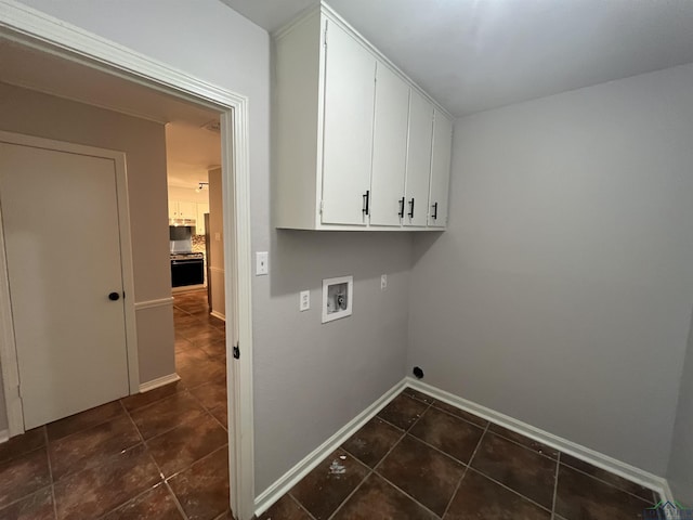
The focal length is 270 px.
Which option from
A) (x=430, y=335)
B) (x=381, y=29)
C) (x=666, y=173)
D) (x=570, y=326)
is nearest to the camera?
(x=381, y=29)

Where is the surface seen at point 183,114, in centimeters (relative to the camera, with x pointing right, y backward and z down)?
(-137, -230, -122)

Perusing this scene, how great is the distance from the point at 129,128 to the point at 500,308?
339cm

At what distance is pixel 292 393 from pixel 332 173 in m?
1.29

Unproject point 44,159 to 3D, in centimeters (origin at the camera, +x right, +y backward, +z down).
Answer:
(-217, -197, -72)

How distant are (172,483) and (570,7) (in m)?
3.15

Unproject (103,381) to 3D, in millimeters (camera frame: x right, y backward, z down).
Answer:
(-2094, -2359, 1049)

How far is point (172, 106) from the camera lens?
216 centimetres

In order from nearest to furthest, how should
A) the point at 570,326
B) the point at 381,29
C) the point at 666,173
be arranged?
the point at 381,29
the point at 666,173
the point at 570,326

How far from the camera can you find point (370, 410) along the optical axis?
7.54ft

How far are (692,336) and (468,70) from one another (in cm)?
199

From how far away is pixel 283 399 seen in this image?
1.60m

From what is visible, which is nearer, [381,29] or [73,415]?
[381,29]

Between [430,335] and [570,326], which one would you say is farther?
[430,335]

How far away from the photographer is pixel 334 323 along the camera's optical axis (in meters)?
1.88

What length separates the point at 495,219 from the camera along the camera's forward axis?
2170 mm

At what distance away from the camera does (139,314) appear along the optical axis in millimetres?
2508

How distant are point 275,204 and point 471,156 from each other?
5.64 ft

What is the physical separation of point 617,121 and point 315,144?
1902 millimetres

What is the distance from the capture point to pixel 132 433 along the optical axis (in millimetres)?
2047

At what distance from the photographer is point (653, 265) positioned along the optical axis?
5.40 ft

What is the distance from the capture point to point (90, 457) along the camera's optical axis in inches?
71.9

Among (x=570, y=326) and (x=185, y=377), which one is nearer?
(x=570, y=326)
